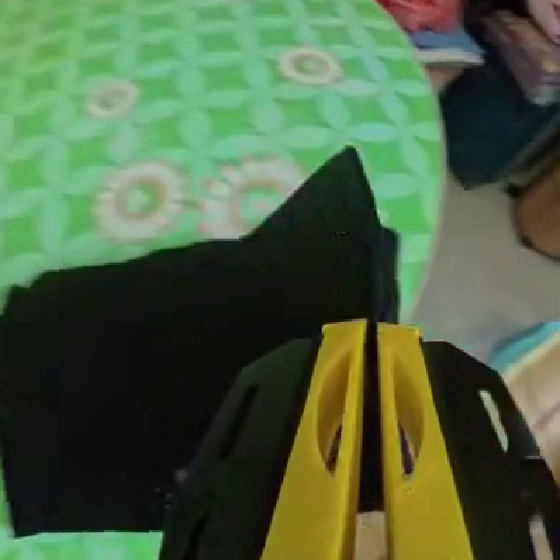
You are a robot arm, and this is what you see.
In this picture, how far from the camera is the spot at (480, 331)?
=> approximately 4.4 ft
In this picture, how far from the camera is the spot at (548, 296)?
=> approximately 4.6 ft
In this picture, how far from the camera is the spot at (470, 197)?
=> approximately 5.1 ft
